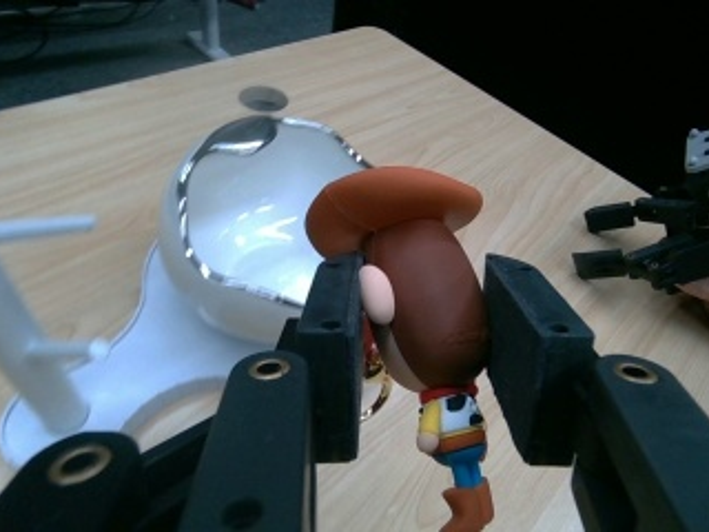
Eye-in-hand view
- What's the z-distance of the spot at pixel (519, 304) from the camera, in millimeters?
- approx. 81 millimeters
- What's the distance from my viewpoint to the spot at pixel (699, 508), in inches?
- approx. 2 inches
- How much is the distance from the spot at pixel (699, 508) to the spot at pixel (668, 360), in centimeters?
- approx. 38 centimeters
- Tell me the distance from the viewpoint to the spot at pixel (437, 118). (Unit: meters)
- approx. 0.53 meters
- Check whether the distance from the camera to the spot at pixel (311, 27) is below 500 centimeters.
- yes
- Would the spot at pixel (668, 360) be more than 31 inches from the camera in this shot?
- no
